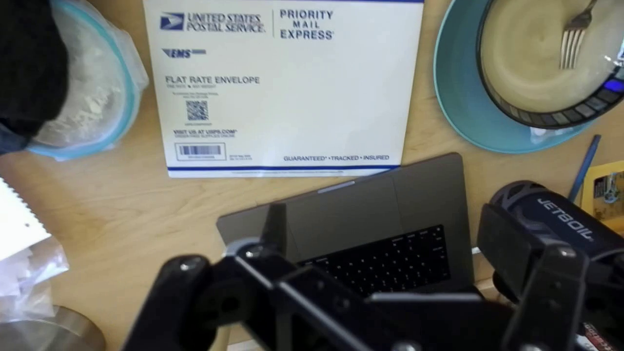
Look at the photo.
what depth is the thermos at (560, 220) at
=> 425 mm
The spot at pixel (34, 19) — depth?
=> 307 mm
the spot at pixel (297, 291) or the spot at pixel (499, 161) nearer to camera
=> the spot at pixel (297, 291)
ok so the spot at pixel (52, 259) and the spot at pixel (11, 58), which one is further away from the camera in this shot
=> the spot at pixel (52, 259)
Work out how far the spot at pixel (243, 212) is from the camera's viewpoint.
=> 513 mm
what's the real distance the thermos at (560, 220) to the spot at pixel (243, 212)
=> 403 mm
